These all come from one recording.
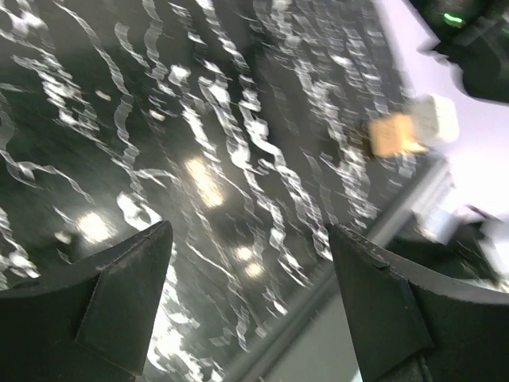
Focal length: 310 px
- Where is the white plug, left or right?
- right
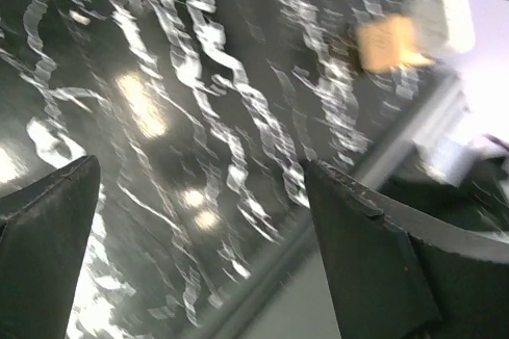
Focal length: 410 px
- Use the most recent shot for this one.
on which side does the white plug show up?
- right
